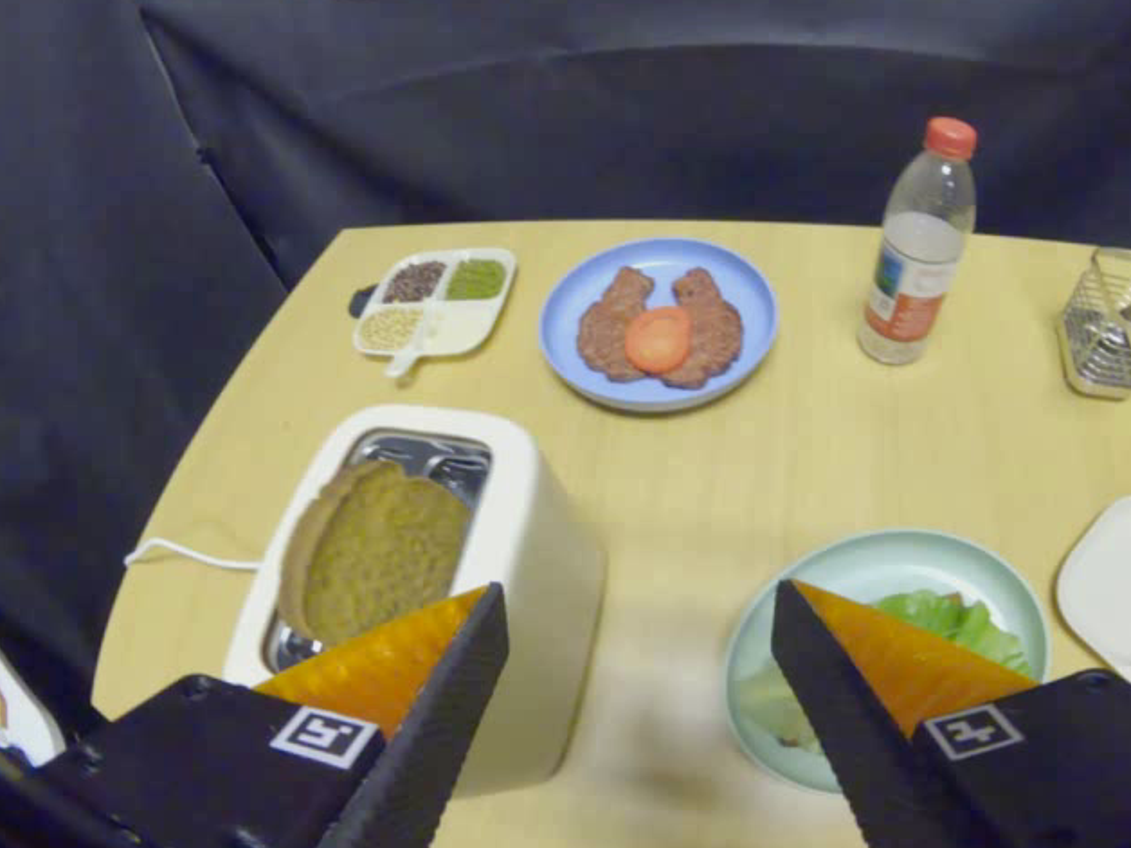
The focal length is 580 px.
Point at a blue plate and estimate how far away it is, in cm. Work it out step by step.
Location: (661, 256)
Opposite edges: (541, 325), (775, 325)
Span in the image = 775 - 541 = 234 px
Actual span ~ 20.1 cm
Depth = focal length * actual span / span in the image = 580 * 20.1 / 234 = 49.8 cm
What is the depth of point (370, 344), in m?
0.507
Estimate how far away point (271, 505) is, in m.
0.412
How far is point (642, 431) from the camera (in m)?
0.439
